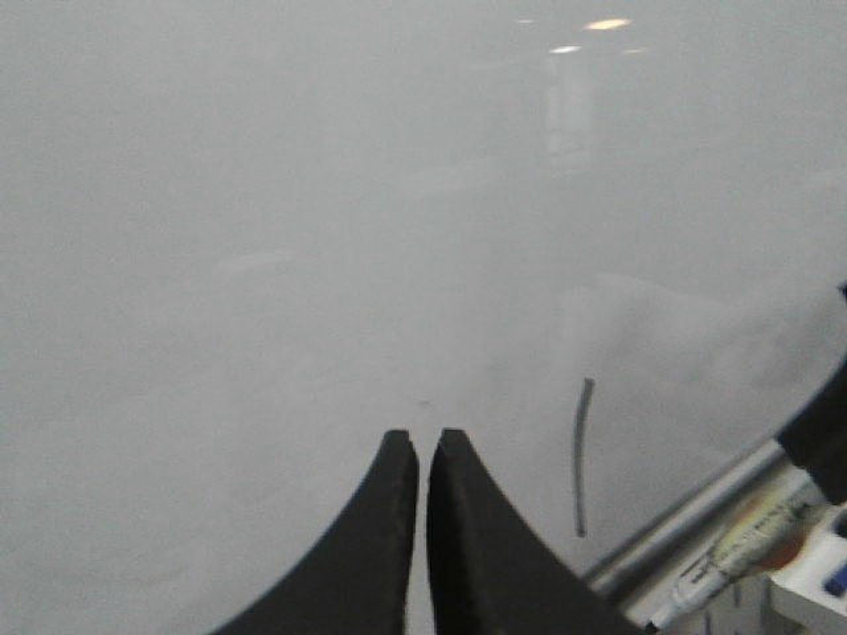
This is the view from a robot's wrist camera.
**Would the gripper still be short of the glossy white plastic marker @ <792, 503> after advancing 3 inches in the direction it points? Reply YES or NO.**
YES

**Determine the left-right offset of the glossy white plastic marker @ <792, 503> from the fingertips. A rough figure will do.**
right 6 inches

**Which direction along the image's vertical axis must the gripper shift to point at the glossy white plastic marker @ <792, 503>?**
down

